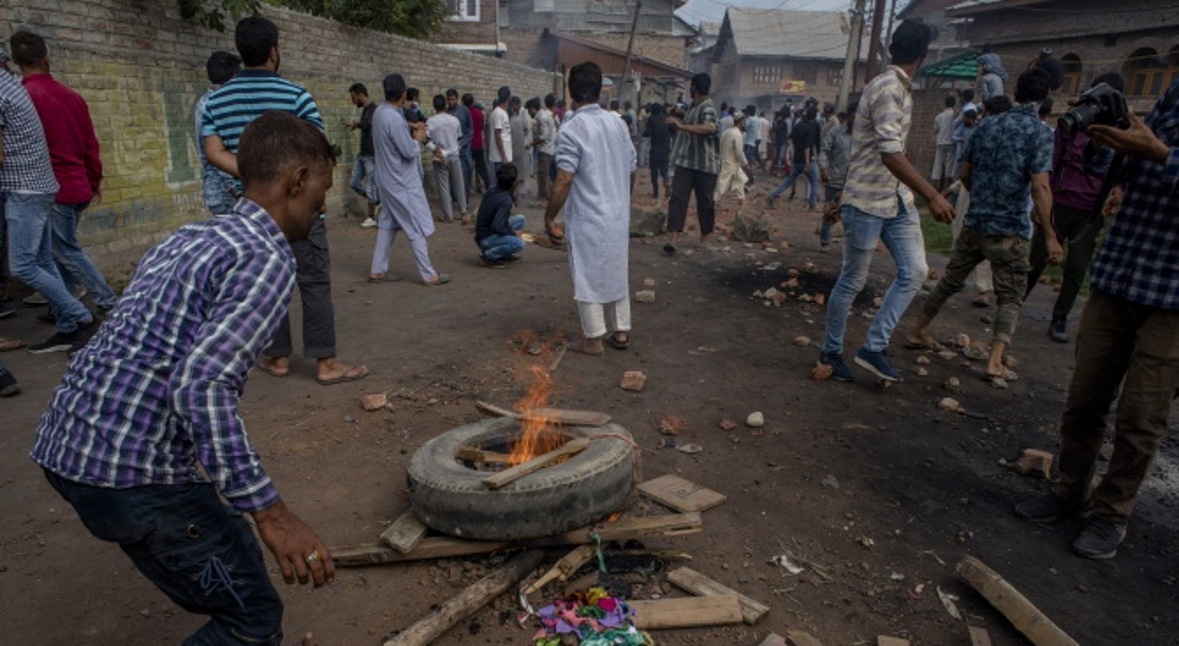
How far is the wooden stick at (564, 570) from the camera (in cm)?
260.7
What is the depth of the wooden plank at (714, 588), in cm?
257.0
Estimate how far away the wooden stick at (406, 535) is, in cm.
268.6
